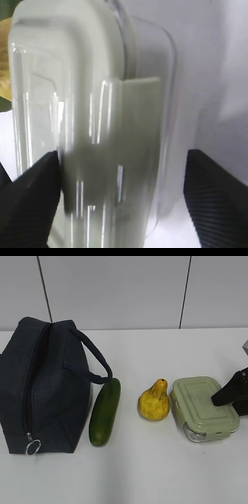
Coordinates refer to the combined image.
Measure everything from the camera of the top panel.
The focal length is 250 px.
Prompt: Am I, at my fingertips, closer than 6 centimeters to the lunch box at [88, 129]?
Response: yes

